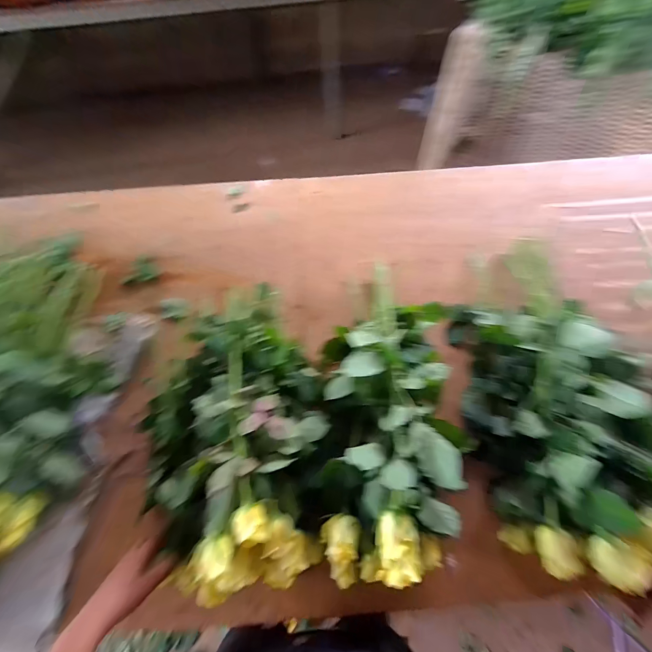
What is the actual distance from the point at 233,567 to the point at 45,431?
421mm

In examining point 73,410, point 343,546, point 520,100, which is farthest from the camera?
point 520,100

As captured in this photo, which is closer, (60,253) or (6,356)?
(6,356)

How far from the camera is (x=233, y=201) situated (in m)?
0.809

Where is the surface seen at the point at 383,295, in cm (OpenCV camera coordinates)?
(11.3, -5.9, 60.0)

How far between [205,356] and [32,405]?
0.277 m

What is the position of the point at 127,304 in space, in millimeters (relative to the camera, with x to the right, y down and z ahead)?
(-439, -47, 713)

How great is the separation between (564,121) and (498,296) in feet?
6.020

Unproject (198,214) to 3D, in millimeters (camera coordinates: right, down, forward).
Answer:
(-312, -275, 784)

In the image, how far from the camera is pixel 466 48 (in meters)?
1.374

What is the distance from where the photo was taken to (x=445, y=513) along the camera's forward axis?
404mm

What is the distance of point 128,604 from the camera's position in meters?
0.385

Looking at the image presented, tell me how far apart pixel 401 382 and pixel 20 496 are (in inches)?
22.52

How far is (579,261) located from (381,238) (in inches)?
17.63

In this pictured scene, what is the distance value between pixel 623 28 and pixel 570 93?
2.042 ft

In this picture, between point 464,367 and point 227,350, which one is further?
point 464,367

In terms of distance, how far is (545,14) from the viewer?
4.108 feet

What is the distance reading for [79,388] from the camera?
61.3cm

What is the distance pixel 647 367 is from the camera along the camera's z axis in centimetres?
51.8

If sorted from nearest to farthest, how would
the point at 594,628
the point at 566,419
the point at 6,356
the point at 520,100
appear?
the point at 566,419, the point at 6,356, the point at 594,628, the point at 520,100

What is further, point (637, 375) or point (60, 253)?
point (60, 253)

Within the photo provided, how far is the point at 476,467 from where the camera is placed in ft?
1.662

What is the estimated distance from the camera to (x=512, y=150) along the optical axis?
1.918m
